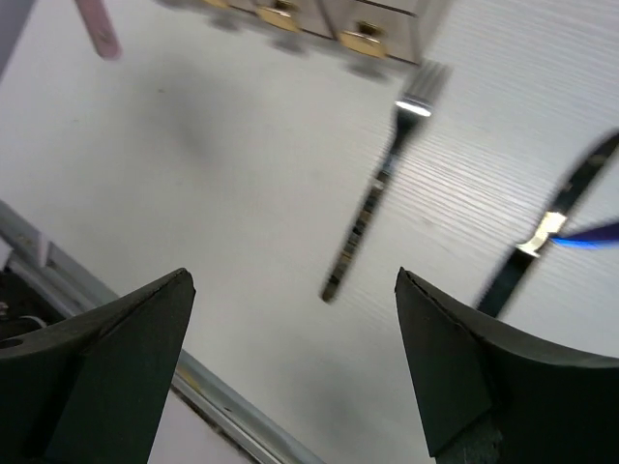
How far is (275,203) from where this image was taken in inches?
13.38

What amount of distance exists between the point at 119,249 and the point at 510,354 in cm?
40.2

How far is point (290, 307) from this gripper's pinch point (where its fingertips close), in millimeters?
183

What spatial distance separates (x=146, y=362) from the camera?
108mm

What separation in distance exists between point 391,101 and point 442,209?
0.100 meters

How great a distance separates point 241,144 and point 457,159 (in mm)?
193

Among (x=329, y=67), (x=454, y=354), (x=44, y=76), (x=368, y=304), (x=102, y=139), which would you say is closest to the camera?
(x=454, y=354)

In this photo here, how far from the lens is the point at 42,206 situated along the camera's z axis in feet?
1.443

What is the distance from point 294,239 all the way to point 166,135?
18.0 centimetres

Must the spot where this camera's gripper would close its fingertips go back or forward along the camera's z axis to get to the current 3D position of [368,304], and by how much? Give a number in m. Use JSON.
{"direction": "forward", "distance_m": 0.155}

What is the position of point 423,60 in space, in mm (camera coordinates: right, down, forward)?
(93, -146, 308)

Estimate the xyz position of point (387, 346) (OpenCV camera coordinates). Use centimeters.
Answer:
(6.1, 8.5, 29.7)

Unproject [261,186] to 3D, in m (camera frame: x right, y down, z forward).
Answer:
(-0.044, -0.047, 0.346)

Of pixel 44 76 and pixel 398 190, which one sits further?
pixel 44 76

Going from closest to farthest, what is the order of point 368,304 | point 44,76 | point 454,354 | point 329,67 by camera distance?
1. point 454,354
2. point 368,304
3. point 329,67
4. point 44,76

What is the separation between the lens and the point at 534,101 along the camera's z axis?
0.913 feet

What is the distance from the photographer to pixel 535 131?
0.907 ft

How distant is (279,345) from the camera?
327 millimetres

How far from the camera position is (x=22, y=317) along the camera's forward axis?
1.275ft

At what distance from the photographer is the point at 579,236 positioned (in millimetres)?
261

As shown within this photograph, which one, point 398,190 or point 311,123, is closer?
point 398,190

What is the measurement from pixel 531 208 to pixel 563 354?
0.770 ft

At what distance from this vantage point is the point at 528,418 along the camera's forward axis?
0.062 meters

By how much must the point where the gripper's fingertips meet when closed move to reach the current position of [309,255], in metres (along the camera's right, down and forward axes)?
(0.006, -0.001, 0.175)

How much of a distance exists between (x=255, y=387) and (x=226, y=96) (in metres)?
0.273

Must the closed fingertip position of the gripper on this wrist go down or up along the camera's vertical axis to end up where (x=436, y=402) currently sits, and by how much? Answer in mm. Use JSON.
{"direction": "down", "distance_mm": 29}
